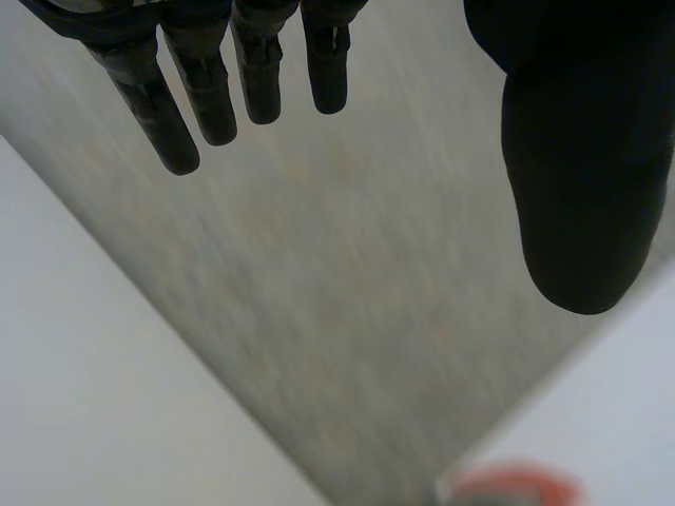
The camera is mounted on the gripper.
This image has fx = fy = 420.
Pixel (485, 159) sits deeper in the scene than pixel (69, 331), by one hundred ninety-one millimetres.
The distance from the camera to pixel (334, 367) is five hundred forty-seven millimetres.
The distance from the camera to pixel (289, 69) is five hundred sixty-five millimetres.
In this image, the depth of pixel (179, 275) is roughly five hundred forty-nine millimetres.
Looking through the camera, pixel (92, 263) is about four hundred ninety-nine millimetres away.
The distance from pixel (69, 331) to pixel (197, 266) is one hundred ninety-four millimetres.
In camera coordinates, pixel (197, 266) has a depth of five hundred fifty millimetres.
